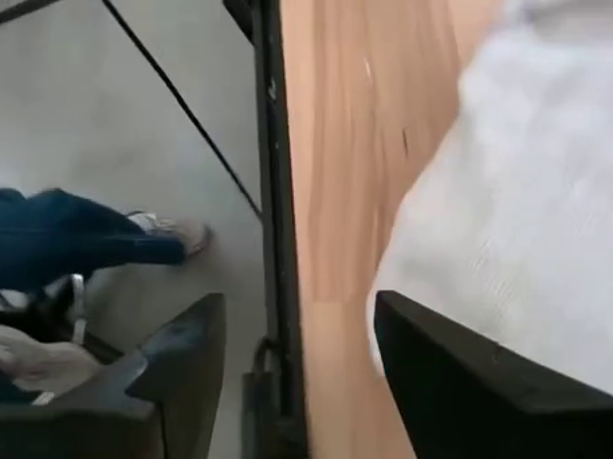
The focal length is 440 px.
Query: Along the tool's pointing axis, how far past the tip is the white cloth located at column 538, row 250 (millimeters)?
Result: 60 millimetres.
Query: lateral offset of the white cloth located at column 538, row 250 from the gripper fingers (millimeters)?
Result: Right: 98 millimetres.
